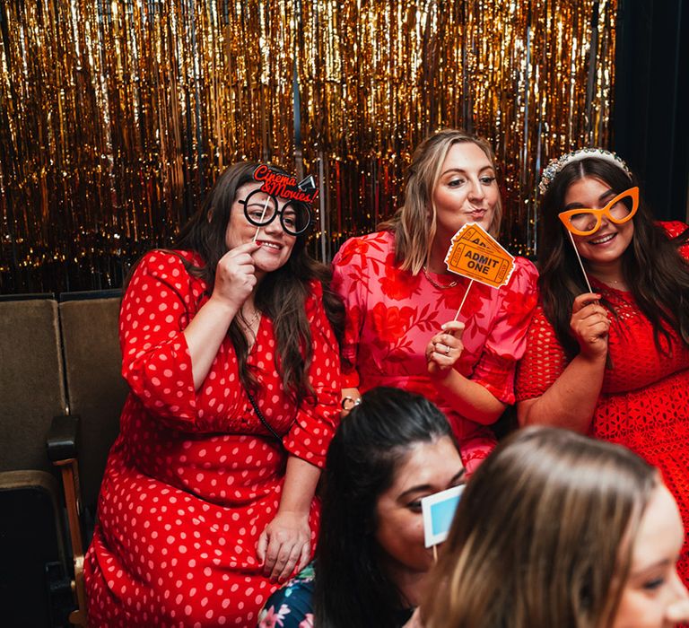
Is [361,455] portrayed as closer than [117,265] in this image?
Yes

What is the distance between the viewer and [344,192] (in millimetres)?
2779

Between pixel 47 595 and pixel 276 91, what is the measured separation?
1.69 m

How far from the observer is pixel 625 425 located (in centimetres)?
190

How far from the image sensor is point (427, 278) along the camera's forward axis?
208cm

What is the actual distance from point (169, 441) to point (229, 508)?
0.70 ft

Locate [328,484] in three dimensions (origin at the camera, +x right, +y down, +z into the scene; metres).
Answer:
(-0.02, 0.27, 1.24)

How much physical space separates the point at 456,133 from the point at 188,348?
91cm

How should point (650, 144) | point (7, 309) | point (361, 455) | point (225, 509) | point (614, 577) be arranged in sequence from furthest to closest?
point (650, 144)
point (7, 309)
point (225, 509)
point (361, 455)
point (614, 577)

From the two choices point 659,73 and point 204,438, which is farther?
point 659,73

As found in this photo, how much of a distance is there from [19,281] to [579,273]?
70.5 inches

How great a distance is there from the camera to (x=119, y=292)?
8.04 feet

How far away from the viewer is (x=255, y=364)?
74.9 inches

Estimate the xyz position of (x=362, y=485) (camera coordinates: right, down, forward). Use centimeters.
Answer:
(3, 26, 119)

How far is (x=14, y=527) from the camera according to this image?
6.39 ft

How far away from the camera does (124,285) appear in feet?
6.81

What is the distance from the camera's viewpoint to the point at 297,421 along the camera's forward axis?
1939mm

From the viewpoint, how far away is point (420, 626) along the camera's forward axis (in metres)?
0.92

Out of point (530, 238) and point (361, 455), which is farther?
point (530, 238)

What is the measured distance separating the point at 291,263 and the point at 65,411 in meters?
0.89

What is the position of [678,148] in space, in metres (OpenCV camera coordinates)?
(1.15, -0.57, 2.70)

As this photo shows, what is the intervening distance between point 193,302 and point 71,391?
715mm

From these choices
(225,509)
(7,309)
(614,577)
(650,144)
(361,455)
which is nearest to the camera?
(614,577)
